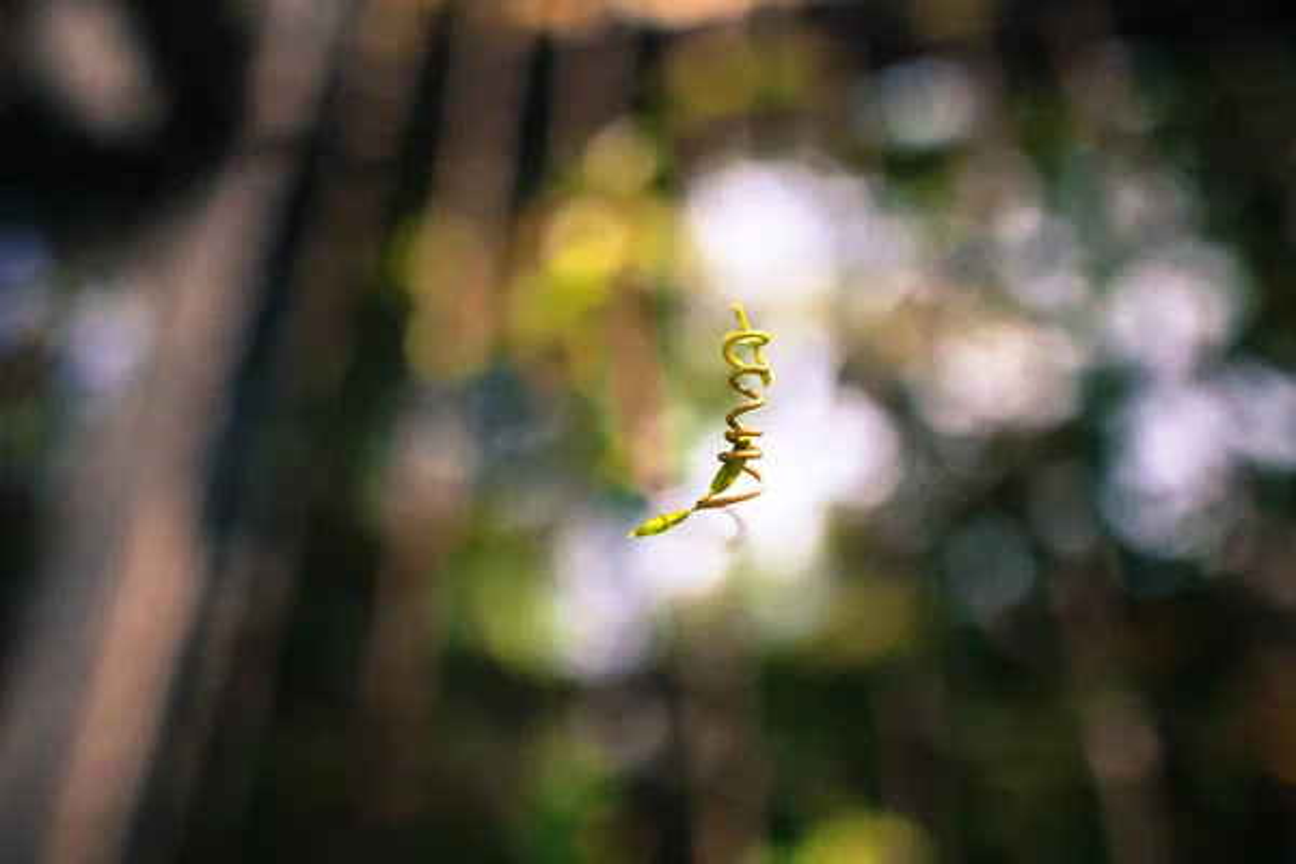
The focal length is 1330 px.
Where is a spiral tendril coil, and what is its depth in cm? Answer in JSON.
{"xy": [733, 433], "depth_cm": 20.6}
